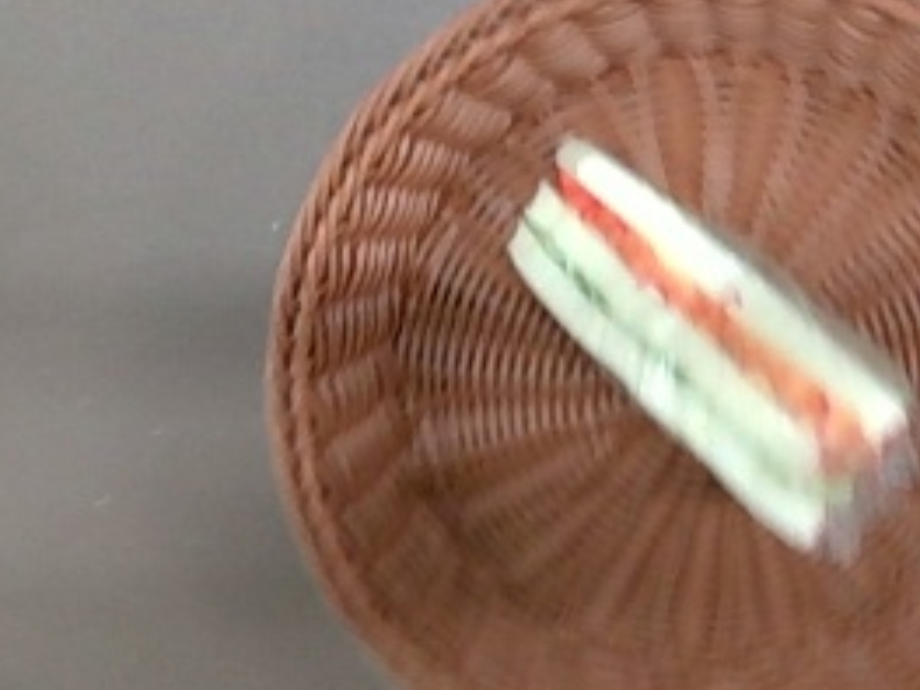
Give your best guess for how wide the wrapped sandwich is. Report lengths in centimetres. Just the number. 5.3
